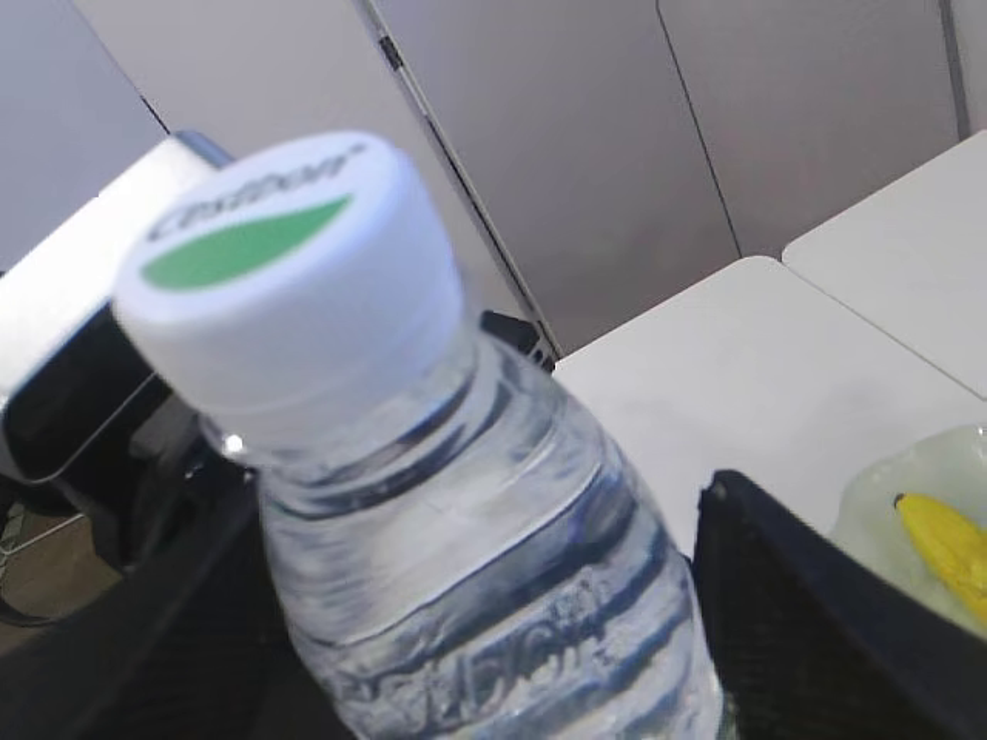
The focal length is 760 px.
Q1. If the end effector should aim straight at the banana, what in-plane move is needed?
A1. right: 0.255 m; down: 0.200 m

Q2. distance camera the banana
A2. 0.416 m

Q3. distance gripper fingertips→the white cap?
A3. 0.054 m

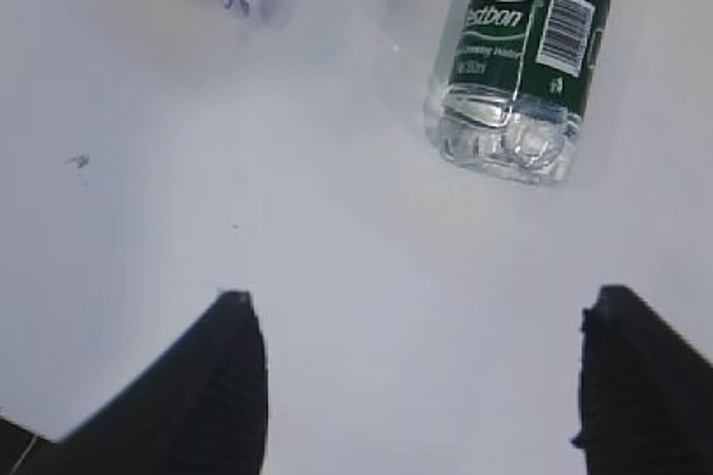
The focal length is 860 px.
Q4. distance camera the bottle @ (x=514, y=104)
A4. 0.343 m

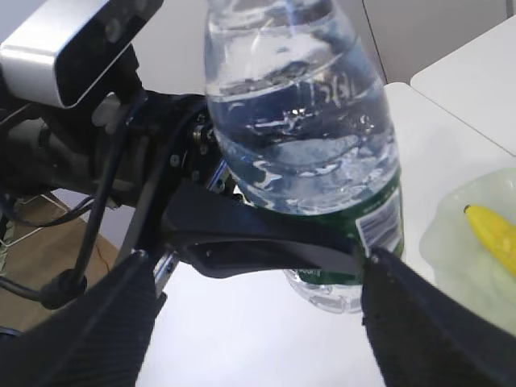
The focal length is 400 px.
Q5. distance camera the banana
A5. 0.414 m

